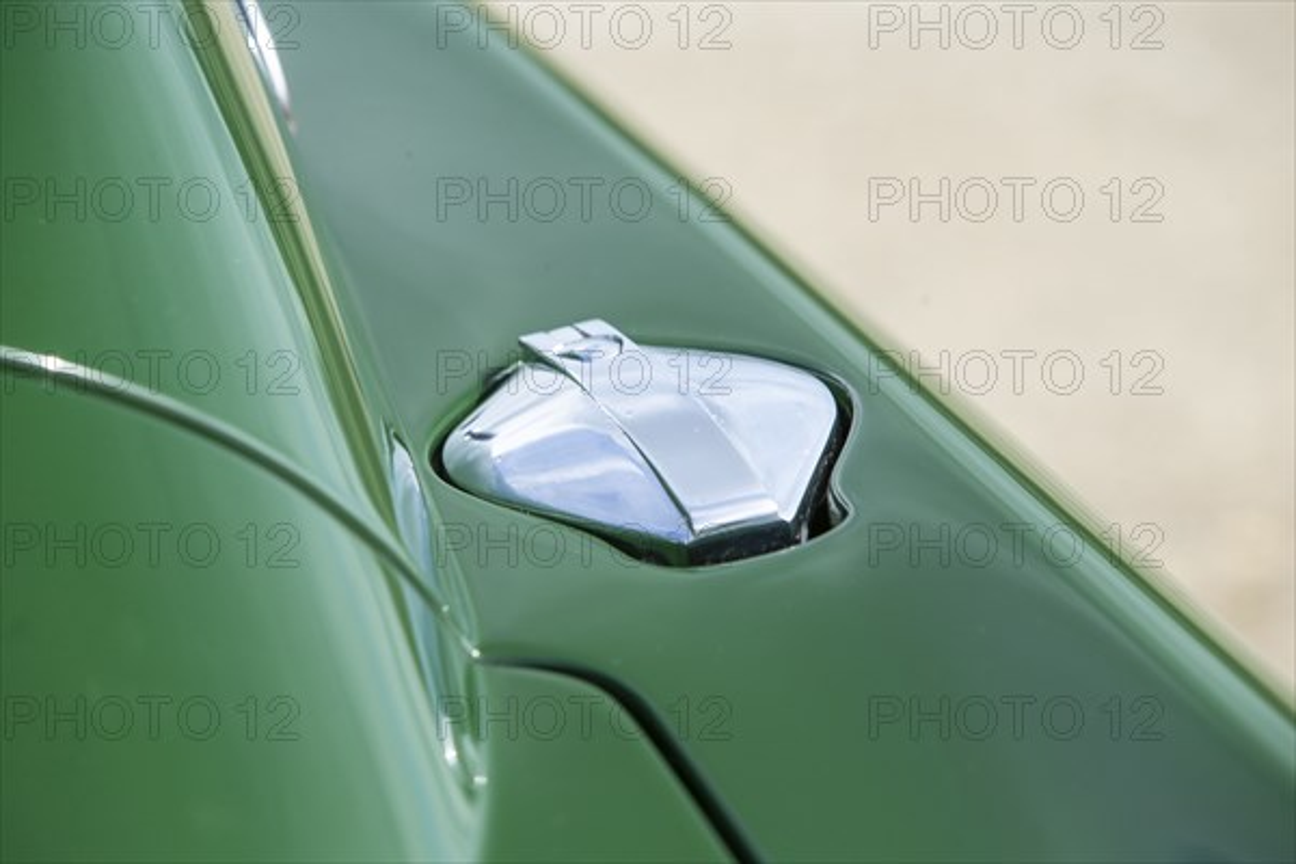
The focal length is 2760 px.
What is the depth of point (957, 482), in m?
0.681
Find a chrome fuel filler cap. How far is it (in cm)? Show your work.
Position in the image: (653, 446)
Endpoints: (463, 424), (830, 463)
Size in the image = sqrt((830 - 463)^2 + (463 - 424)^2) = 369 px
True size ≈ 9.0 cm
Distance from the camera = focal length * true size / size in the image = 2760 * 9.0 / 369 = 67.3 cm
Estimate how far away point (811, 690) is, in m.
0.611
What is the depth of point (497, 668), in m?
0.614
